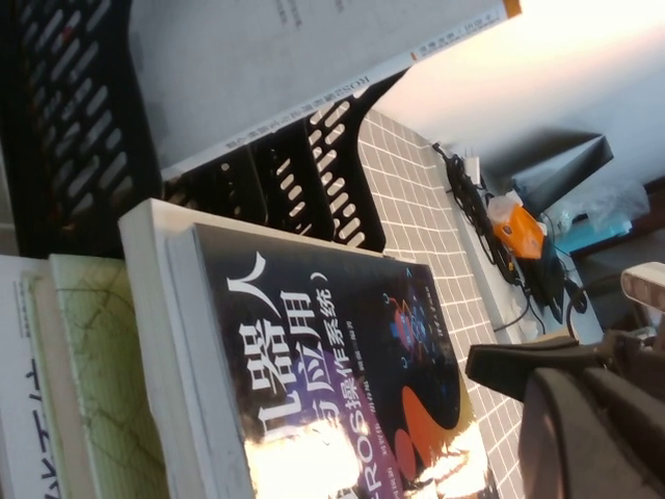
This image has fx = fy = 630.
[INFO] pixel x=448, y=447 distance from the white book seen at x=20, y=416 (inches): 10.0
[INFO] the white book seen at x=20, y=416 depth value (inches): 9.7
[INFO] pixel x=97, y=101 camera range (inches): 12.8
